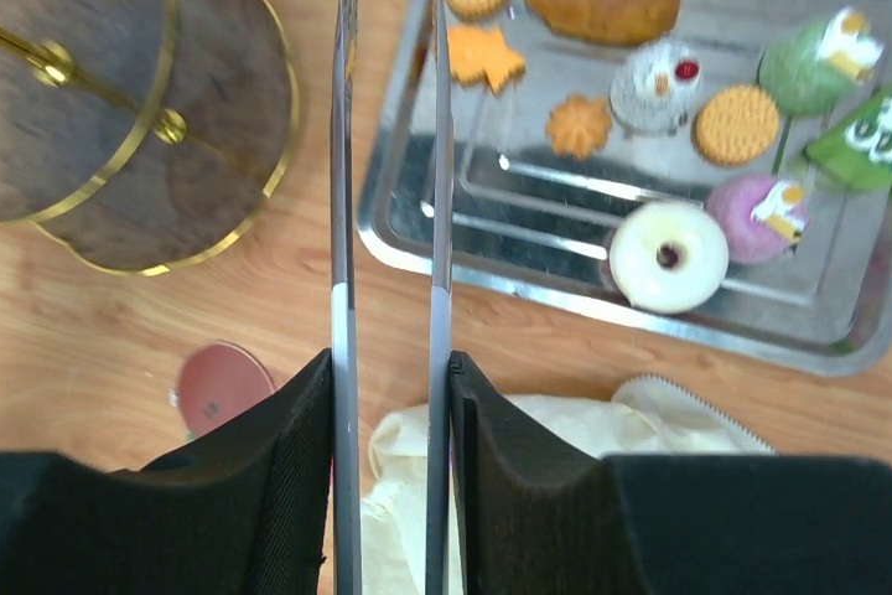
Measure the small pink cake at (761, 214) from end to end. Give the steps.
True size ≈ 5.2 cm
Edges: (742, 176), (781, 254)
Size in pixels = √((781 - 742)² + (254 - 176)²) = 87 px
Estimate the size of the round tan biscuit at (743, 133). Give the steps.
True size ≈ 4.6 cm
Edges: (711, 100), (762, 152)
Size in pixels = √((762 - 711)² + (152 - 100)²) = 73 px
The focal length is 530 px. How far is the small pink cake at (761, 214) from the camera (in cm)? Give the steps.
Distance from the camera = focal length · true size / size in pixels = 530 · 5.2 / 87 = 31.7 cm
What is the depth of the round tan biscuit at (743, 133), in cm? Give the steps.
Distance from the camera = focal length · true size / size in pixels = 530 · 4.6 / 73 = 33.4 cm
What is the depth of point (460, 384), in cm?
11.5
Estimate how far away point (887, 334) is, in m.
0.321
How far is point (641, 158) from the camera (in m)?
0.357
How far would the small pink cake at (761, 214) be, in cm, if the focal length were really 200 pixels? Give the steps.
Distance from the camera = focal length · true size / size in pixels = 200 · 5.2 / 87 = 12.0 cm
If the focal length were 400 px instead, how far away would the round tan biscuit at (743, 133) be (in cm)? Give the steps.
Distance from the camera = focal length · true size / size in pixels = 400 · 4.6 / 73 = 25.2 cm
